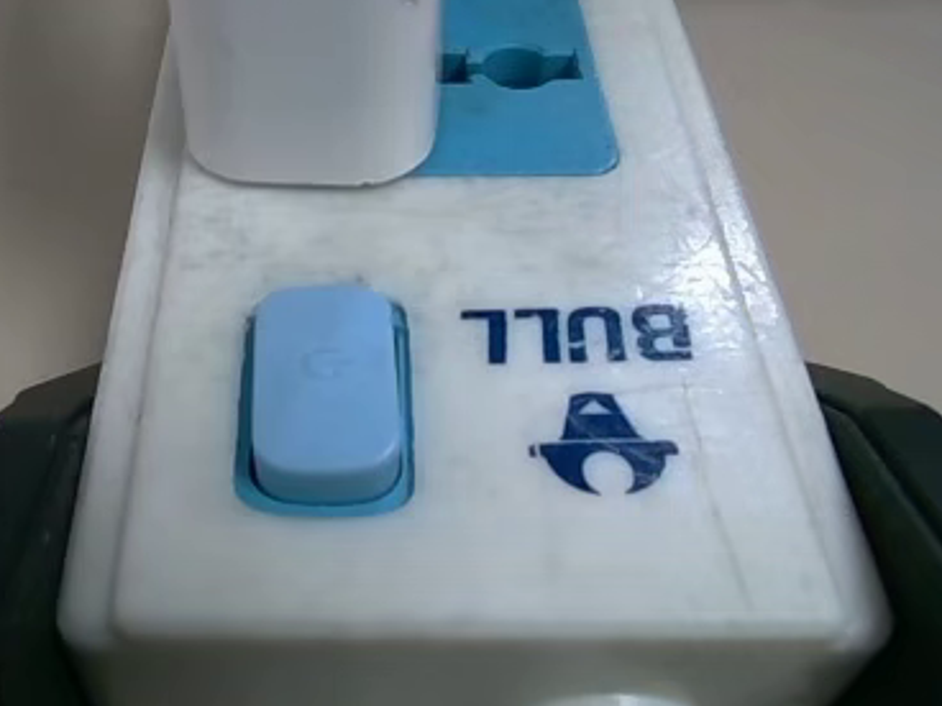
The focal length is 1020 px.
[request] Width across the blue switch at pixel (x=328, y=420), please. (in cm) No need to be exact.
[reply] 1
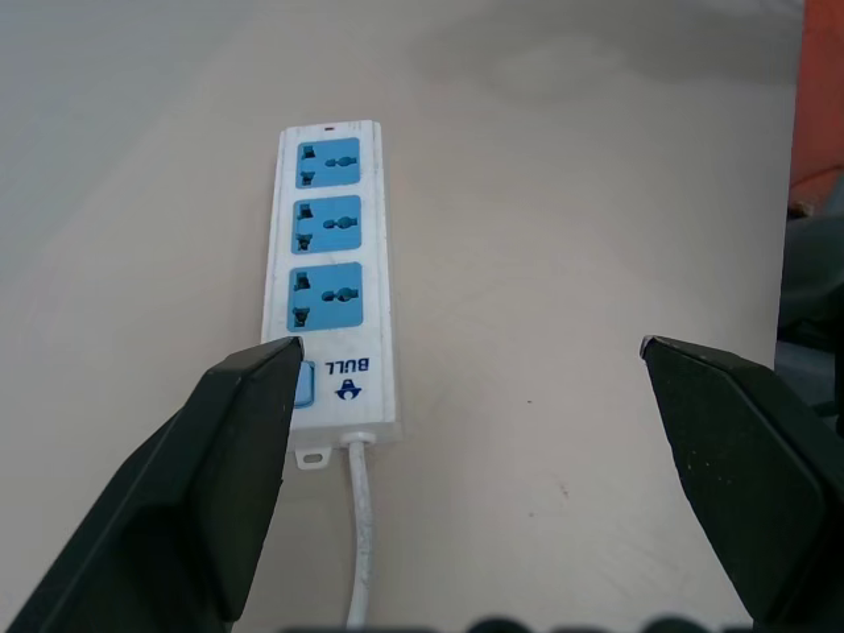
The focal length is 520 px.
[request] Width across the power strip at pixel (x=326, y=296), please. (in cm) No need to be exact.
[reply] 5
